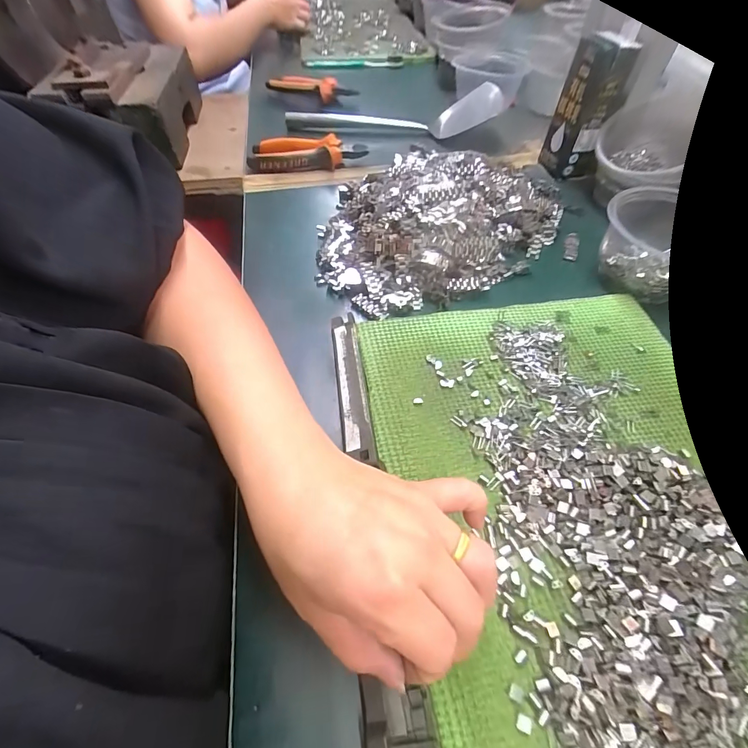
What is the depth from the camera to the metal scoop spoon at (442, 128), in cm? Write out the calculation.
Edge pixels: (287, 129), (505, 96)
Actual span parallel to the image plane: about 33.0 cm
Span in pixels = sqrt((505 - 287)^2 + (129 - 96)^2) = 220 px
Focal length: about 370 px
Depth = focal length * actual span / span in pixels = 370 * 33.0 / 220 = 55.5 cm
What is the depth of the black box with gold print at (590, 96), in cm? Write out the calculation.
Edge pixels: (615, 33), (563, 179)
Actual span parallel to the image plane: about 18.5 cm
Span in pixels = sqrt((615 - 563)^2 + (179 - 33)^2) = 155 px
Depth = focal length * actual span / span in pixels = 370 * 18.5 / 155 = 44.2 cm
